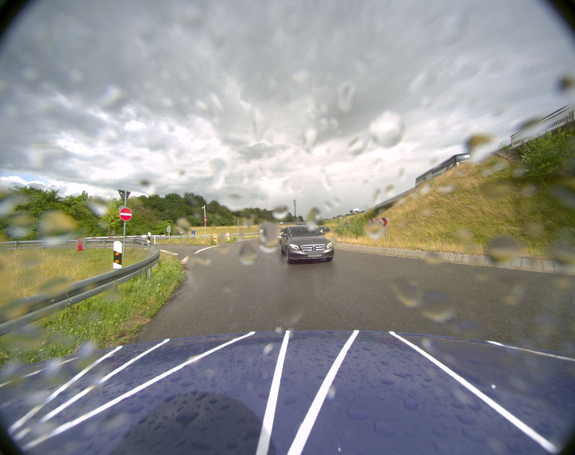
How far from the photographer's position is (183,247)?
17633 millimetres

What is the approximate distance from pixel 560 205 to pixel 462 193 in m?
4.33

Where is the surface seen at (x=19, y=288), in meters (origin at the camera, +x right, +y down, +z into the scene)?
(-8.45, 1.85, 6.34)

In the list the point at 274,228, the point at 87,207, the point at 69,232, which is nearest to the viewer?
the point at 69,232

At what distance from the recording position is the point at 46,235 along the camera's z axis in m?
29.4

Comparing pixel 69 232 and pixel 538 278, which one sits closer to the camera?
pixel 538 278

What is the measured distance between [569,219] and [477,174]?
6.32 meters

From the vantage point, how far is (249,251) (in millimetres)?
13072

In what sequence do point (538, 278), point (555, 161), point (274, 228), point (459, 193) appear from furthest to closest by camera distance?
point (274, 228)
point (459, 193)
point (555, 161)
point (538, 278)

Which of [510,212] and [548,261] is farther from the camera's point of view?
[510,212]

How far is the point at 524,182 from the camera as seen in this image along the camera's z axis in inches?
433

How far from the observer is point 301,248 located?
24.8 feet

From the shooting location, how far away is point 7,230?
28.7 meters

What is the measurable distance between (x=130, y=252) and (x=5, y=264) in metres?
4.87

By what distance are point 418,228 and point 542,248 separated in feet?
17.2

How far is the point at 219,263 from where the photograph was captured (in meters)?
9.30

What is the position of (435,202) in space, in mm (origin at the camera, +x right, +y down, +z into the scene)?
(10069, -1863, 13815)

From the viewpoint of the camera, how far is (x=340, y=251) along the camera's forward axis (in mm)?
11652

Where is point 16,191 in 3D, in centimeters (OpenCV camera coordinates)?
(-4092, -570, 3042)

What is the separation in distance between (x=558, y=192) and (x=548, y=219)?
2394 millimetres

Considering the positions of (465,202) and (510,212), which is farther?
(465,202)

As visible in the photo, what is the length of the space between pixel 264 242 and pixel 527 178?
18.3 meters

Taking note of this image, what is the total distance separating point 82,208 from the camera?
32.8 m
